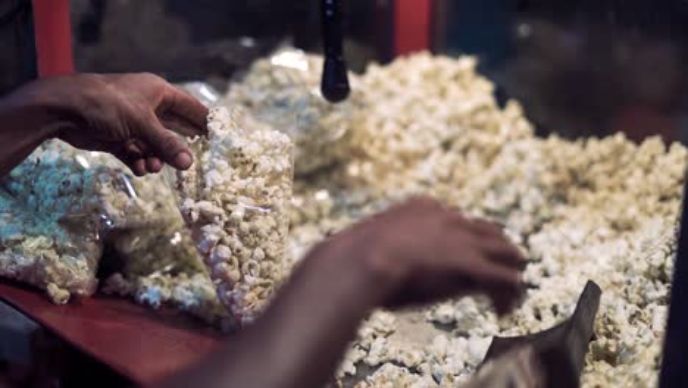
For the plastic bag filled with popcorn at x=240, y=209, the width is 11 centimeters.
The plastic bag filled with popcorn at x=240, y=209 sits 138 centimeters from the camera.
